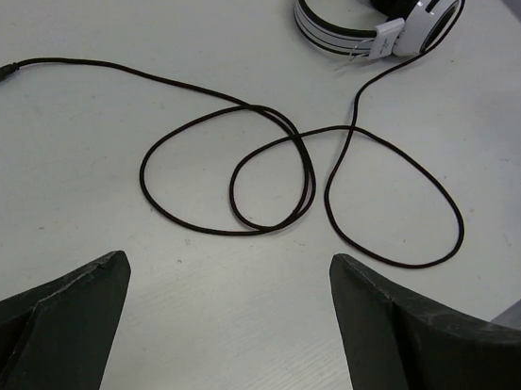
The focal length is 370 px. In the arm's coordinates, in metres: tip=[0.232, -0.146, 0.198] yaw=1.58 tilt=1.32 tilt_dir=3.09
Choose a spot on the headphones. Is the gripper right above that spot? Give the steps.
Headphones: at (419, 14)
Spot straight below the gripper: (186, 328)
Offset right in the picture ≈ 0.236 m
Offset up in the picture ≈ 0.345 m
Picture right, in the arm's axes = (cos(yaw), sin(yaw)) = (cos(1.58), sin(1.58)) = (-0.009, 1.000)
Picture up, in the arm's axes = (-sin(yaw), cos(yaw)) = (-1.000, -0.009)
Move = offset right · picture right + offset up · picture up = 0.236 · (-0.009, 1.000) + 0.345 · (-1.000, -0.009) = (-0.347, 0.233) m
New position = tip + move = (0.232, -0.146) + (-0.347, 0.233) = (-0.115, 0.087) m
Length of the move = √((-0.347)² + 0.233²) = 0.418 m
Lined up (within 0.02 m)? 0.418 ≥ 0.02, so no
